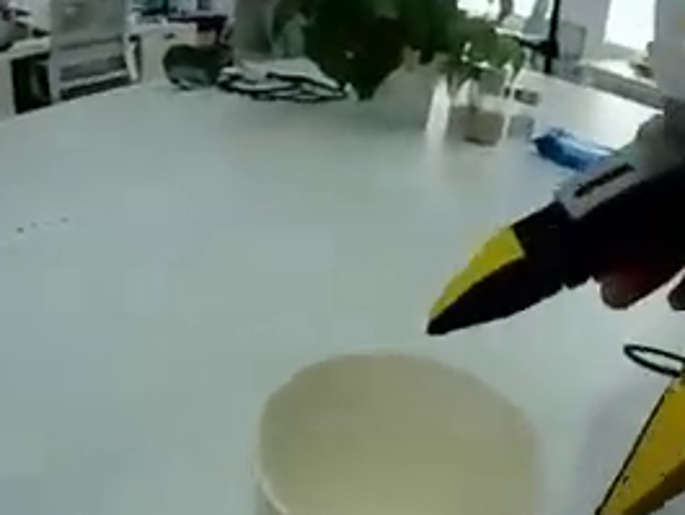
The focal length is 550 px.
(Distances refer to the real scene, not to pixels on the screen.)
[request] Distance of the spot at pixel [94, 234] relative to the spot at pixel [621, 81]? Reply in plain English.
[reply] Best guess: 371.1 cm.
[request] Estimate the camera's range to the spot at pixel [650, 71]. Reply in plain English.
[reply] Estimated at 353.4 cm.
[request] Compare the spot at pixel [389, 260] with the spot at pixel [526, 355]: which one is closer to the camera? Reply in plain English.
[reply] Pretty sure it's the spot at pixel [526, 355].
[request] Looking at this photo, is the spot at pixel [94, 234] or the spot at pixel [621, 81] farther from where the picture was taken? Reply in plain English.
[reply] It would be the spot at pixel [621, 81].
